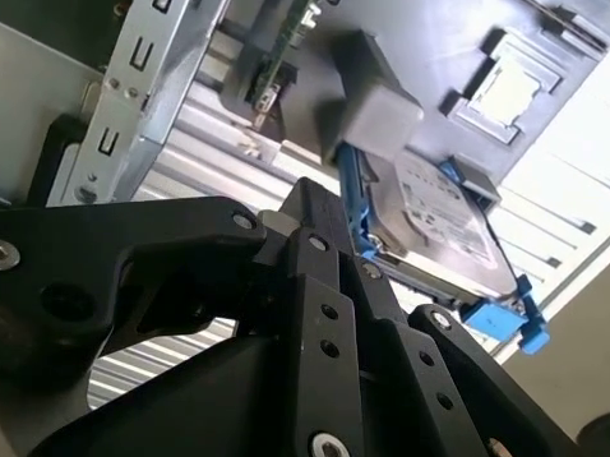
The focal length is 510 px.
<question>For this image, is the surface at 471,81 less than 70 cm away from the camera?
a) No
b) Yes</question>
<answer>b)</answer>
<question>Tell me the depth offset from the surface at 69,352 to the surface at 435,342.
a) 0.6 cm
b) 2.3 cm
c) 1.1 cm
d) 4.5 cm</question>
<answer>d)</answer>
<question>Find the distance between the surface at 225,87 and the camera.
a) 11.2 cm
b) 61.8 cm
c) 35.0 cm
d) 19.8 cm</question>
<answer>c)</answer>
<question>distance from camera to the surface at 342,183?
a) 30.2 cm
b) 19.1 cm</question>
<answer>a)</answer>
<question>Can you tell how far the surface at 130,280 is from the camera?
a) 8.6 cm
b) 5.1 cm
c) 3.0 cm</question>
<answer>a)</answer>
